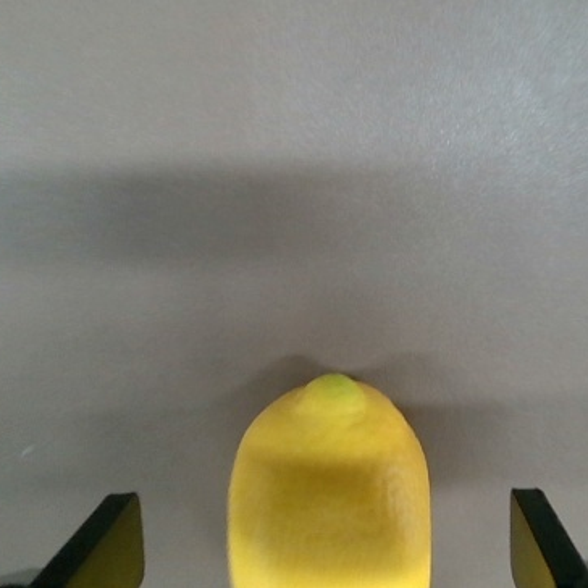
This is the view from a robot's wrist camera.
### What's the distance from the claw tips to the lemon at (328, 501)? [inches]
0.1 in.

